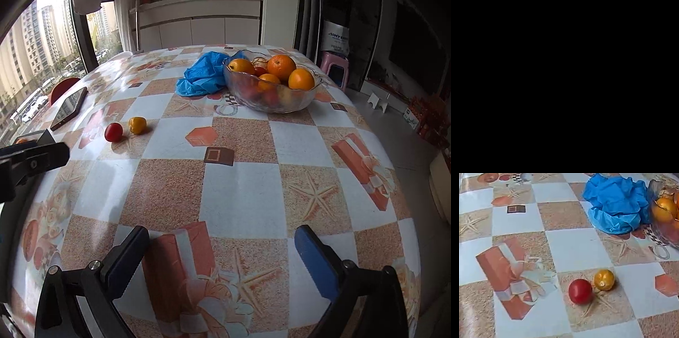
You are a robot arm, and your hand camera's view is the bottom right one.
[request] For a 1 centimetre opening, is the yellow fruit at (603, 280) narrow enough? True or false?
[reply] false
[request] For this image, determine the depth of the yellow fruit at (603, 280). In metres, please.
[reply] 0.192
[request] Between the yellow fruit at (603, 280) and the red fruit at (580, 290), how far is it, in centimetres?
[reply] 2.8
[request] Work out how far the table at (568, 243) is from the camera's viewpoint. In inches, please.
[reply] 9.4
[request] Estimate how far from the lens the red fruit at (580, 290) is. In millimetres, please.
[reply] 182
